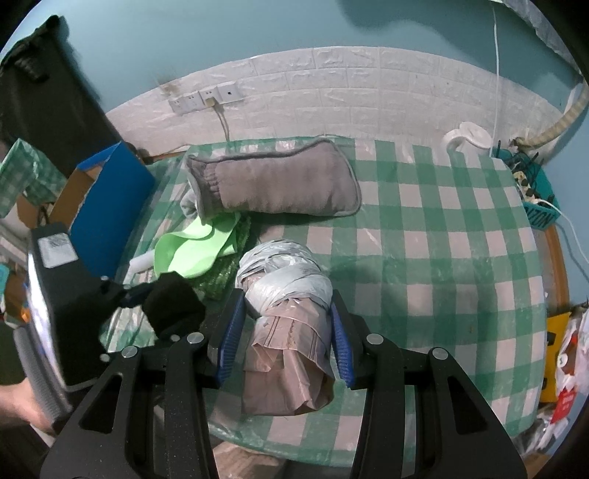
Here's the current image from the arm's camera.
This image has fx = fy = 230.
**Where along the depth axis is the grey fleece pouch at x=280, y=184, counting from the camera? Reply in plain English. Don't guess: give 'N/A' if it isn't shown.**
That's 238 millimeters.

